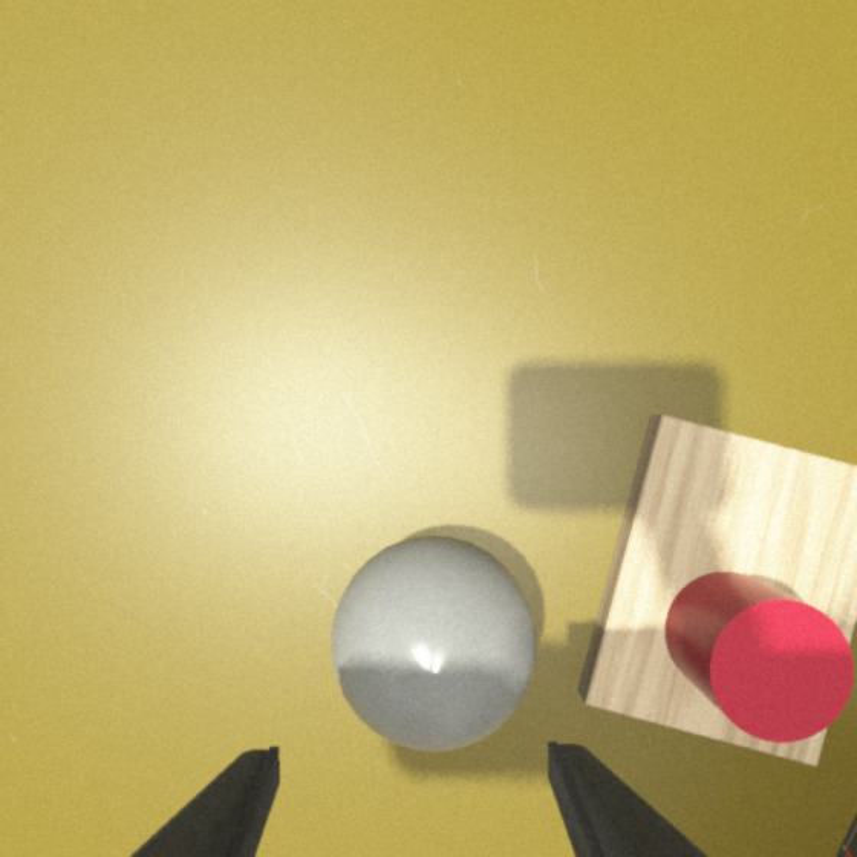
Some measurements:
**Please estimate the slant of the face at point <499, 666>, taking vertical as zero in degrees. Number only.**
54

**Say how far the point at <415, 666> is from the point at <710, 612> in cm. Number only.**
6.2

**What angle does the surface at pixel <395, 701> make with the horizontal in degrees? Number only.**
23

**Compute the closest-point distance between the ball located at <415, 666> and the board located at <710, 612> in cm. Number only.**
2.0

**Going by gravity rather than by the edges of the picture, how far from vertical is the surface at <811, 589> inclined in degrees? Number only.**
90

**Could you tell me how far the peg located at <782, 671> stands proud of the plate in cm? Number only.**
2.4

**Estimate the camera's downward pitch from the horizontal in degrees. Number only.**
89

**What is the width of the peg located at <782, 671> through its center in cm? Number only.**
2.8

